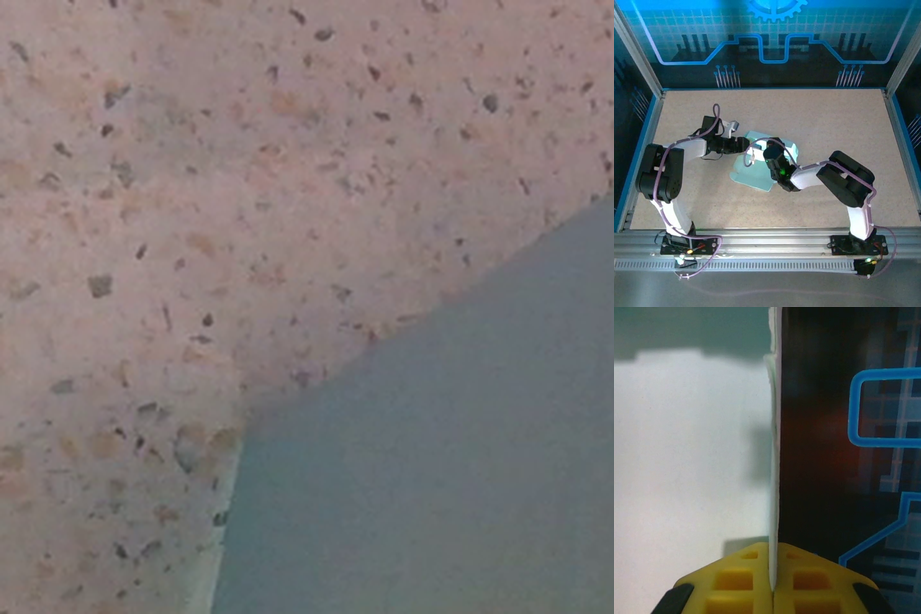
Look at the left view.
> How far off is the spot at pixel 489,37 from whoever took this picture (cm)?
Around 17 centimetres.
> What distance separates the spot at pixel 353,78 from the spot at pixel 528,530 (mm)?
Best guess: 98 millimetres.
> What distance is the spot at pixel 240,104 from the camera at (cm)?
It's 15 centimetres away.
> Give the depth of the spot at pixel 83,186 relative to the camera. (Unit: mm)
Depth: 135 millimetres.
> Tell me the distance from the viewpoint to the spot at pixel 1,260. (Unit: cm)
13 centimetres, roughly.
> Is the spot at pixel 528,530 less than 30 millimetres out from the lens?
No.
